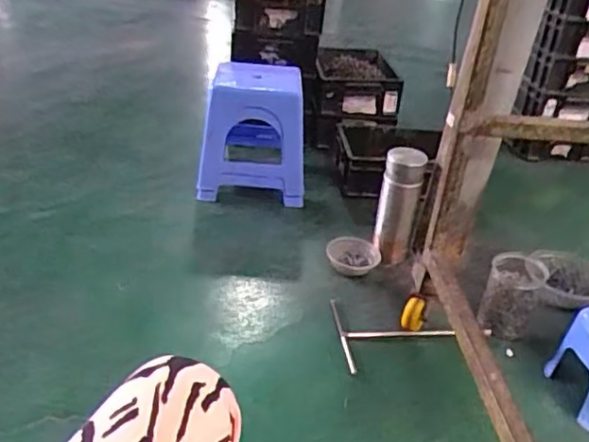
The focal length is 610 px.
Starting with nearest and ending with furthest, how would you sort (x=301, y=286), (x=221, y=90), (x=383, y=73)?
(x=301, y=286) → (x=221, y=90) → (x=383, y=73)

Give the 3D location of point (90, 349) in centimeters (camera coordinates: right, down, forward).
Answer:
(-35.4, 22.3, 105.8)

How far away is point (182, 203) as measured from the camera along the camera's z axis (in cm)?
149.8

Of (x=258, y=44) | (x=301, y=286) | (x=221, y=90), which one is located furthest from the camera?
(x=258, y=44)

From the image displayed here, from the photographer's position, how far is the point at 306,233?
56.00 inches

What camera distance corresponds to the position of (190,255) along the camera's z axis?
4.074ft

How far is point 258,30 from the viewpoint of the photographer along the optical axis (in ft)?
5.374

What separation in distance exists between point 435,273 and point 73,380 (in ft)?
2.061

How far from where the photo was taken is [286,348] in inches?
42.99

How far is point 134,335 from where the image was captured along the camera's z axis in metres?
1.092

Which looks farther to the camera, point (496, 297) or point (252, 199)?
point (252, 199)

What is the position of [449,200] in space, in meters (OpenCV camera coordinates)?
(0.264, -0.036, 1.050)

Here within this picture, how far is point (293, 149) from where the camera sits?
147.6 centimetres

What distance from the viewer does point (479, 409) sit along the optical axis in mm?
1014

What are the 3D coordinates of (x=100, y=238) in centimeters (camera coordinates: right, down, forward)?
(-41.6, 3.8, 131.1)

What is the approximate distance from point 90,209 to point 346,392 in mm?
769

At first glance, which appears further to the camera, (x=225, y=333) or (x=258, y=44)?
(x=258, y=44)

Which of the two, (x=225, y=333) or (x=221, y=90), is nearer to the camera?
(x=225, y=333)

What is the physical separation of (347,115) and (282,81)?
16.07 inches

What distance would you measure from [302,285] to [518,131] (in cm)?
50.2

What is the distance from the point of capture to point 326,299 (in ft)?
3.904

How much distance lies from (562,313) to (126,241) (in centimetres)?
88.7

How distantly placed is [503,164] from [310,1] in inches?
32.90
